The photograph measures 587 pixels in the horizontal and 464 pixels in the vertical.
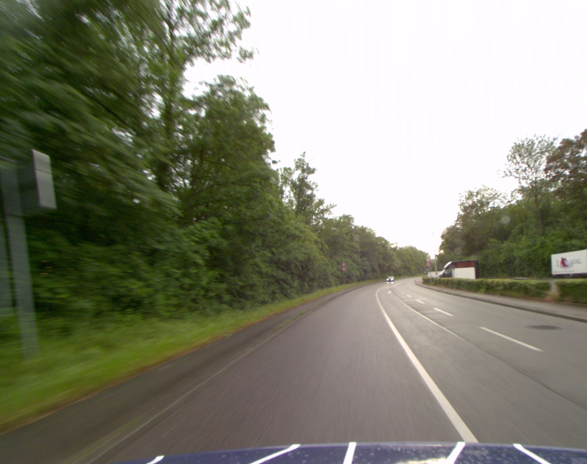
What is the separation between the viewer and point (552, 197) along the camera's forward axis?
136 ft

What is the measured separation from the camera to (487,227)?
5620 cm

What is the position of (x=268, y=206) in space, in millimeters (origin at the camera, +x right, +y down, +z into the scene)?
(-910, -1021, 14481)

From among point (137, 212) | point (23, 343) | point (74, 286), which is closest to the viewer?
point (23, 343)

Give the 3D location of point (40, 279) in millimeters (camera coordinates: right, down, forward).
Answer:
(-6290, 1324, 9496)

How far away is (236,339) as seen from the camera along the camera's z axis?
29.5 ft

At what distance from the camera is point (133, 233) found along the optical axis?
42.2ft

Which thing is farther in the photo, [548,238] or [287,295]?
[548,238]

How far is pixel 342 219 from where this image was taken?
219 feet

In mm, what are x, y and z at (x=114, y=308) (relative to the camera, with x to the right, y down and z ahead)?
(-4997, 2288, 10185)

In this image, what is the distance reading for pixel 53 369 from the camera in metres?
6.31

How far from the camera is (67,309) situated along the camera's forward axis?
8.32m

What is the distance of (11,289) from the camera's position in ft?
25.7

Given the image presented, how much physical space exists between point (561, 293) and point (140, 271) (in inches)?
607

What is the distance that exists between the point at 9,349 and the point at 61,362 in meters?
1.32

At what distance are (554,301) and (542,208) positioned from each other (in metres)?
39.3

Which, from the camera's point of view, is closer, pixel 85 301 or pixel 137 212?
pixel 85 301

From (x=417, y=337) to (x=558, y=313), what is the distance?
632 cm

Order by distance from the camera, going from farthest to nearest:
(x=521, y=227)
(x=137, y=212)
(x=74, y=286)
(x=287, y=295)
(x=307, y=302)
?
(x=521, y=227), (x=287, y=295), (x=307, y=302), (x=137, y=212), (x=74, y=286)

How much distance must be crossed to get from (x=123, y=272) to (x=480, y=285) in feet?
67.7

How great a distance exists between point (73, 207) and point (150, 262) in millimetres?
3471

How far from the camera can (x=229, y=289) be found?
15.7 meters

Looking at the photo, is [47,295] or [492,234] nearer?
[47,295]
